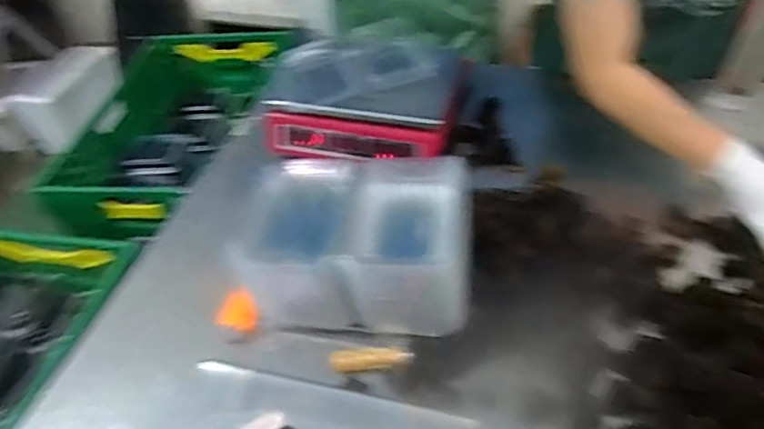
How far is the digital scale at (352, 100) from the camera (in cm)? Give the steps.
Opposite edges: (260, 100), (463, 100)
Physical span ≈ 35.6 cm
Apparent span = 463 - 260 = 203 px
Focal length ≈ 520 px
Distance = focal length · physical span / apparent span = 520 · 35.6 / 203 = 91.2 cm
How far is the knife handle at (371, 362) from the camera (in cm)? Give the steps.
Opposite edges: (328, 363), (414, 355)
Physical span ≈ 10.9 cm
Apparent span = √((414 - 328)² + (363 - 355)²) = 86 px
Distance = focal length · physical span / apparent span = 520 · 10.9 / 86 = 65.9 cm
